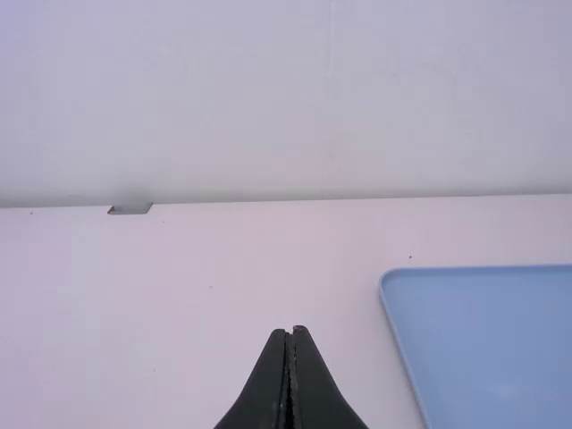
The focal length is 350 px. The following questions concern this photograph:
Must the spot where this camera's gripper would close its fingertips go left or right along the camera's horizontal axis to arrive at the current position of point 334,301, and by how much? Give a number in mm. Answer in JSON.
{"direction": "right", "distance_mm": 51}

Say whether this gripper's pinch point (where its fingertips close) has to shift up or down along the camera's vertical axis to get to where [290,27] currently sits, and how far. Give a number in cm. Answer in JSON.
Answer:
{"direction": "up", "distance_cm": 29.2}

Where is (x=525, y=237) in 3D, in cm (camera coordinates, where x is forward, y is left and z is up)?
(48.2, -33.2, -2.6)

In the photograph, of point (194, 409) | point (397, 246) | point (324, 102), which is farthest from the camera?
point (324, 102)

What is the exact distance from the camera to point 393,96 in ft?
1.700

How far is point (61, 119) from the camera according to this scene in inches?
20.63

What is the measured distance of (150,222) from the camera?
528 millimetres

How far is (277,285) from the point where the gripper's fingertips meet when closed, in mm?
312

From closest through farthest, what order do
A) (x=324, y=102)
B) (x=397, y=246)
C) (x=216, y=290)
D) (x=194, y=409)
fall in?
(x=194, y=409) → (x=216, y=290) → (x=397, y=246) → (x=324, y=102)

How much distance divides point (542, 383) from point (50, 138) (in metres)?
0.685

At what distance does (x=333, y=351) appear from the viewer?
325mm

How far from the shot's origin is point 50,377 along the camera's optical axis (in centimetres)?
30.3

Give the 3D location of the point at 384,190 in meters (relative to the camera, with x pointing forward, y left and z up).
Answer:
(0.600, -0.167, 0.048)

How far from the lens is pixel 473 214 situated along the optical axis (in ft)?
1.761

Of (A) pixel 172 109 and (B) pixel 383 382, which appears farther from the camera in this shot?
(A) pixel 172 109

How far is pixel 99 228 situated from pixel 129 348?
24.9 cm

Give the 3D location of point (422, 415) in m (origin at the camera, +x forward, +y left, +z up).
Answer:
(0.272, -0.106, -0.154)

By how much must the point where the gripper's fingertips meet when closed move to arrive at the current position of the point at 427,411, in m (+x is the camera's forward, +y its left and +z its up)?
(0.178, -0.110, -0.117)

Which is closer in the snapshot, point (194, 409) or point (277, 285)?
point (194, 409)

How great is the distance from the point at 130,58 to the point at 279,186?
0.286 meters

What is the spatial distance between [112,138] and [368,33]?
1.344 ft

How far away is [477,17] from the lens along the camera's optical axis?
0.465 metres

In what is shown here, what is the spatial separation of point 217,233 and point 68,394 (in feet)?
0.848

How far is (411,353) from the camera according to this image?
1.049 feet

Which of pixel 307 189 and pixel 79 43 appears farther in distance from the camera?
pixel 307 189

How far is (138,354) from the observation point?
0.323 meters

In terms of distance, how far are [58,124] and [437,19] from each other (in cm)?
56.7
